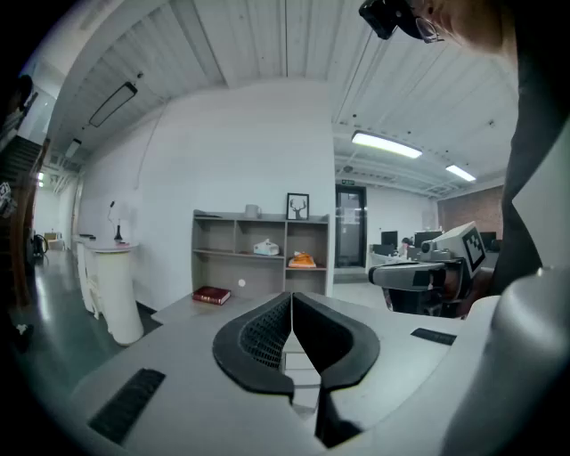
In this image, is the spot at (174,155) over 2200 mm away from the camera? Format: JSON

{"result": false}

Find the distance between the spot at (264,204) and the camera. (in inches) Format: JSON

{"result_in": 36.3}

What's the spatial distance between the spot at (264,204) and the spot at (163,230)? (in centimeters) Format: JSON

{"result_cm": 92.6}

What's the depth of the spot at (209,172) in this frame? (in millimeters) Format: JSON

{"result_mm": 947}

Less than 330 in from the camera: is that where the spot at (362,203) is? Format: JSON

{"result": true}

